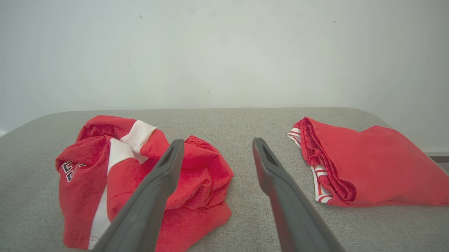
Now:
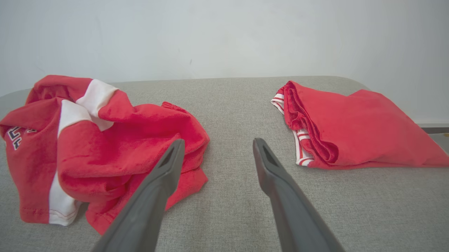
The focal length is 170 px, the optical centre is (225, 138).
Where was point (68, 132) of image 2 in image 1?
[117, 169]
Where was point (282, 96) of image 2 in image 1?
[298, 131]
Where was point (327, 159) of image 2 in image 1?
[345, 198]
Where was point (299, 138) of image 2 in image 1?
[317, 173]
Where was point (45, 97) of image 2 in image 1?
[93, 134]
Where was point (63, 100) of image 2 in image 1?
[111, 139]
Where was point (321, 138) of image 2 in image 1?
[339, 176]
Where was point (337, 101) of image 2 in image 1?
[352, 138]
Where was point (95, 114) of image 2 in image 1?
[137, 151]
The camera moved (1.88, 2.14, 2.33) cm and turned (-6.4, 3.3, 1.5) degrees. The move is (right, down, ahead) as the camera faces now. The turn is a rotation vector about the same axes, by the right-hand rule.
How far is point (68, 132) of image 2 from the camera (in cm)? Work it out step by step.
Match in image 1: (117, 169)
Lens distortion: too large to triangulate
Depth: about 14.5 cm
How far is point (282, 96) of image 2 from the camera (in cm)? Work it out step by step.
Match in image 1: (298, 131)
Lens distortion: small
Without the rotation = (298, 131) rotated by (6.4, -3.3, -1.5) degrees = (287, 110)
Disparity in y = 110 - 96 = 14 px
Pixels from centre = 110 - 138 = -28 px
Depth = (focal length * move down - pixels from centre * move ahead) / disparity = (170 * 2.14 - (-28) * 2.33) / 14 = (363.8 - (-65.24)) / 14 = 429.04 / 14 = 30.6 cm
